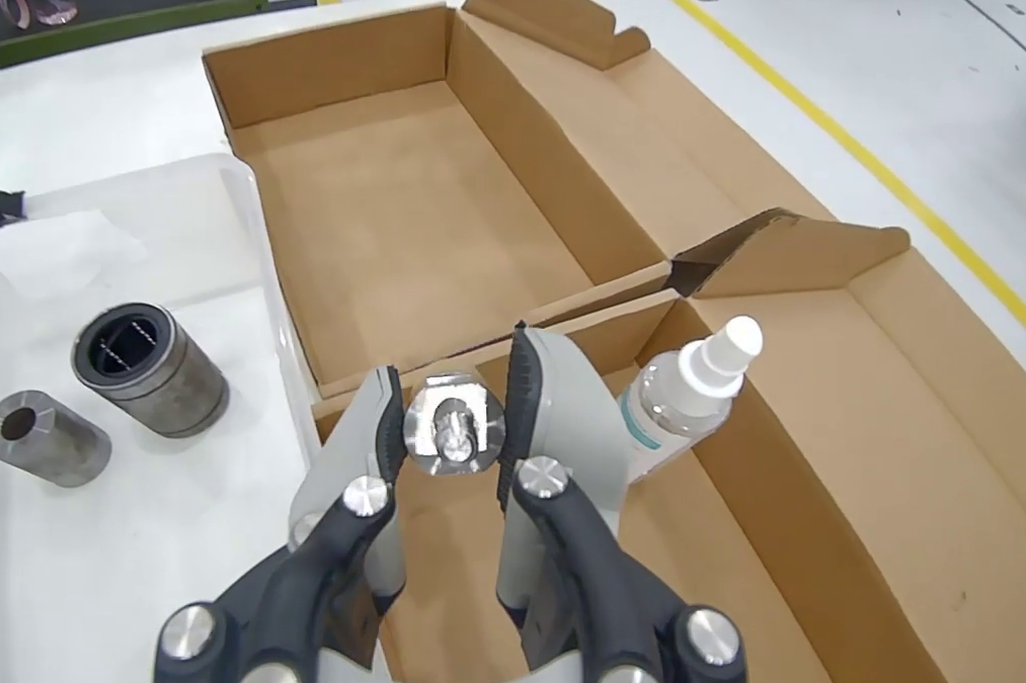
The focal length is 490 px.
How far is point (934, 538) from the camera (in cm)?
23.2
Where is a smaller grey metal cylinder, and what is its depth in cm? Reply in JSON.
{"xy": [47, 437], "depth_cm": 23.4}
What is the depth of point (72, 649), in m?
0.234
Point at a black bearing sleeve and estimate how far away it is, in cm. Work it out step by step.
Pixel: (149, 367)
Opposite edges: (125, 412), (182, 329)
Span in the image = sqrt((182 - 125)^2 + (412 - 329)^2) = 101 px
Physical span: about 5.2 cm
Distance from the camera = focal length * physical span / span in the image = 490 * 5.2 / 101 = 25.2 cm
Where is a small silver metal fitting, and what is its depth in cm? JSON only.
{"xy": [449, 441], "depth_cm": 11.1}
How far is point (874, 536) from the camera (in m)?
0.214
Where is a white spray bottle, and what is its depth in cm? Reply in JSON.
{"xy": [683, 400], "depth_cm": 19.5}
